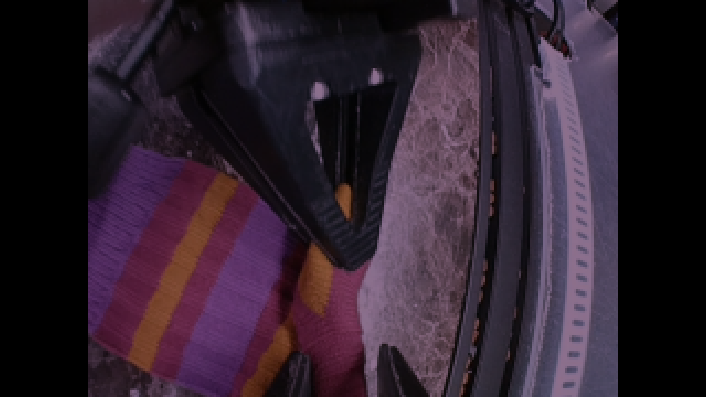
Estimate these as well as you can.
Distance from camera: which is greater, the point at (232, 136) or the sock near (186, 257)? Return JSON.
{"result": "sock near (186, 257)"}

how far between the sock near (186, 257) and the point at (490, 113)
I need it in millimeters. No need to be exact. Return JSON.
{"result_mm": 203}

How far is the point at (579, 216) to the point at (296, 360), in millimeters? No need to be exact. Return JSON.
{"result_mm": 229}

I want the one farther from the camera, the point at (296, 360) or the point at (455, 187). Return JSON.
{"result": "point at (455, 187)"}

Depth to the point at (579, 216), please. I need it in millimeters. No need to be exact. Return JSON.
{"result_mm": 204}

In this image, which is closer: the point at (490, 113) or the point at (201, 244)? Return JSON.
{"result": "point at (201, 244)"}

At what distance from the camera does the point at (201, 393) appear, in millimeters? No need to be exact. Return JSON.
{"result_mm": 98}

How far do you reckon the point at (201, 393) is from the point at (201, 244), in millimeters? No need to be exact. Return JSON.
{"result_mm": 59}

